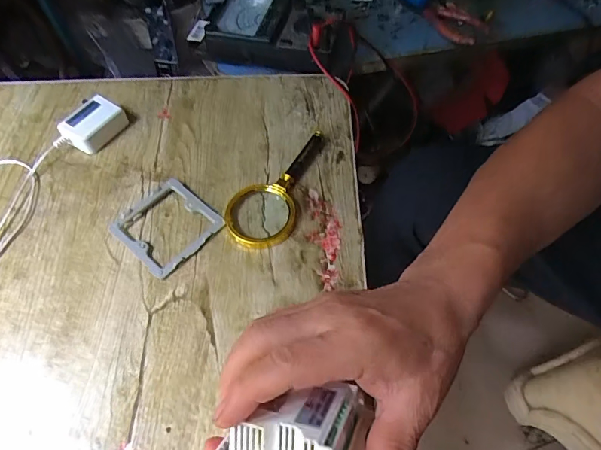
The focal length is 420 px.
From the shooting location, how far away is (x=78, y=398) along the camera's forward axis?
1.115 feet

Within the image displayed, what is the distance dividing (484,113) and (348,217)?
0.73 metres

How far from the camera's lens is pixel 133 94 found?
535 millimetres

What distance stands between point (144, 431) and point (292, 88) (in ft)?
1.32

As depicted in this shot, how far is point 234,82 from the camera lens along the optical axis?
535 mm

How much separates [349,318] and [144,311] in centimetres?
21.8

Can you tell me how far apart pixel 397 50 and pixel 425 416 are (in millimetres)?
510

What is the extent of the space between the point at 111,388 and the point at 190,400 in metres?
0.07

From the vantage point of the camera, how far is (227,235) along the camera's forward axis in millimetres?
415

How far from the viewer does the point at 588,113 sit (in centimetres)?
32.4

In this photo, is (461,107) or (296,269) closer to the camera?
(296,269)

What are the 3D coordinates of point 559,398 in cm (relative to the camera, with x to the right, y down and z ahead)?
(40.5, 27.2, 66.3)

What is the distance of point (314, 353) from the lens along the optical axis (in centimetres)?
22.4

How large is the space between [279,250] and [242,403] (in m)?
0.20

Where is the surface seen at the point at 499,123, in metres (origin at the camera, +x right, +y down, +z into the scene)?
(0.440, -0.224, 0.937)

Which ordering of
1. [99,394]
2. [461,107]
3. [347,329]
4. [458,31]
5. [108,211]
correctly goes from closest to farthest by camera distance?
[347,329] < [99,394] < [108,211] < [458,31] < [461,107]

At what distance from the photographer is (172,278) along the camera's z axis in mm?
394

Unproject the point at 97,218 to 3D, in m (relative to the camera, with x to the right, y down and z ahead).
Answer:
(-0.206, -0.007, 0.431)

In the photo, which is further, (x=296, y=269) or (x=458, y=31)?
(x=458, y=31)

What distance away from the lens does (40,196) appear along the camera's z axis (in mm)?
450

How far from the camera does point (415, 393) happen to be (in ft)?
0.77

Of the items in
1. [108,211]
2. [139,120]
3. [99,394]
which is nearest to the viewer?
[99,394]

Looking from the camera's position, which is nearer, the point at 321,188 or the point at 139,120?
the point at 321,188
